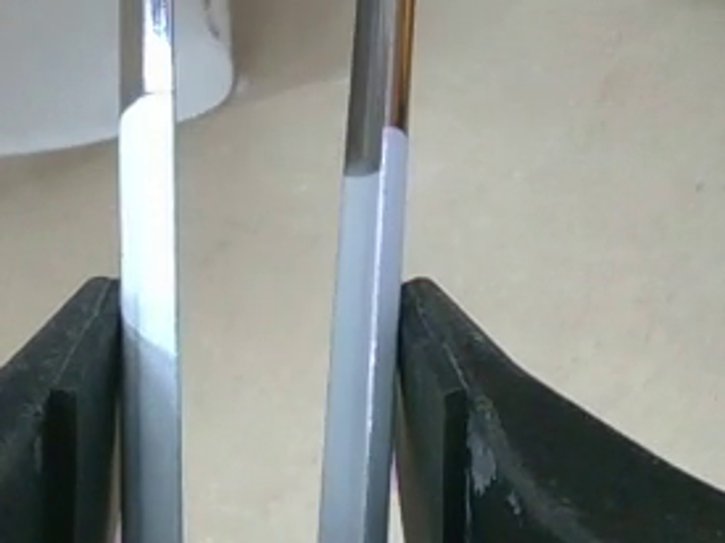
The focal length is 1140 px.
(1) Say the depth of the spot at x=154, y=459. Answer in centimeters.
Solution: 12.9 cm
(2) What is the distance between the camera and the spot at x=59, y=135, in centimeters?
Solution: 36.6 cm
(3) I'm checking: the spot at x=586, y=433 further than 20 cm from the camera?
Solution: no
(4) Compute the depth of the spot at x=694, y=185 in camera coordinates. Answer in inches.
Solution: 13.2 in
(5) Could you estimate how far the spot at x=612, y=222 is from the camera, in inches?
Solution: 13.5 in
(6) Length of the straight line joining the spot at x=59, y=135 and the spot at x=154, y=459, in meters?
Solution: 0.257 m
